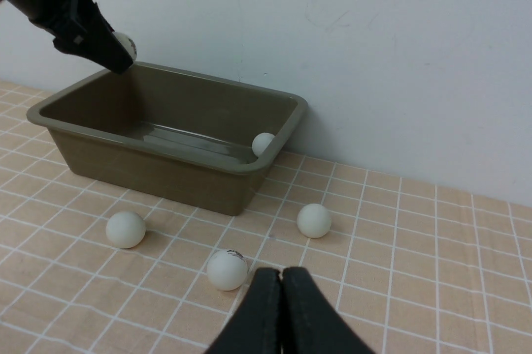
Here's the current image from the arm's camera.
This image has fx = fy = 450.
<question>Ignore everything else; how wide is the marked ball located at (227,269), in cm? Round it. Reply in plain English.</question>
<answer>A gripper closing on the marked ball located at (227,269) needs an opening of about 4 centimeters.</answer>
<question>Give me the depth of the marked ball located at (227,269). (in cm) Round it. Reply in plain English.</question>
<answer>From where the picture was taken, the marked ball located at (227,269) is about 43 centimeters away.</answer>
